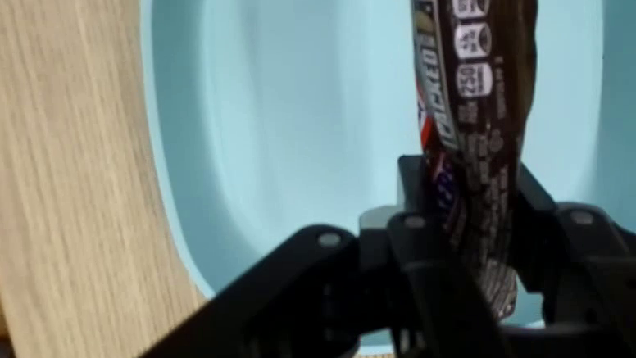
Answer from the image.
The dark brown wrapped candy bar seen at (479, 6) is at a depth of 118 millimetres.
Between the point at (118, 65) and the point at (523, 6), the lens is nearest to the point at (523, 6).
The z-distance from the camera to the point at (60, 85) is 223 millimetres.
